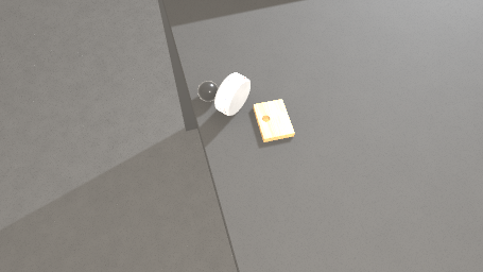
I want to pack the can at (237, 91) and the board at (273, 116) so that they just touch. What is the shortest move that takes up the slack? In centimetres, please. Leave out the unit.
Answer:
2
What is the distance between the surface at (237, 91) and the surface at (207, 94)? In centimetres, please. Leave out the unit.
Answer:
8
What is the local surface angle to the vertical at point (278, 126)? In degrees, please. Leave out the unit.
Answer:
90
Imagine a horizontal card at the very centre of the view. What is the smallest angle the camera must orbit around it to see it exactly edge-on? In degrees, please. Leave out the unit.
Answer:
59
